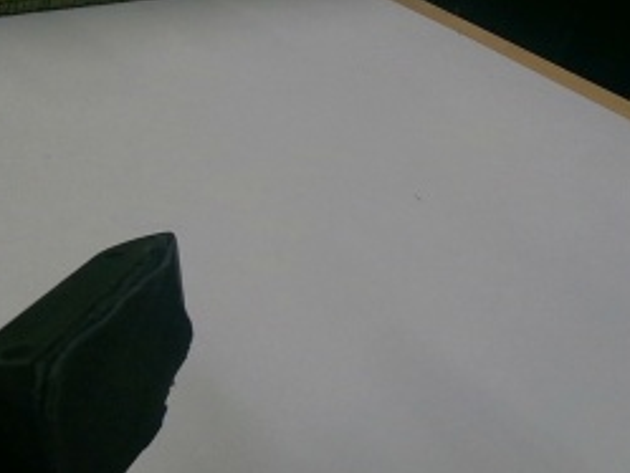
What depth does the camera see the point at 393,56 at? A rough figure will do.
40 cm
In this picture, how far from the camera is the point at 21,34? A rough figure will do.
33 cm
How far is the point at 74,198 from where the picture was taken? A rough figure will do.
23 cm
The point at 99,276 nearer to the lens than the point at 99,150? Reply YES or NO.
YES
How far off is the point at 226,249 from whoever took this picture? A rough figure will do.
23 cm
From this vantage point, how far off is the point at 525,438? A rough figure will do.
18 cm
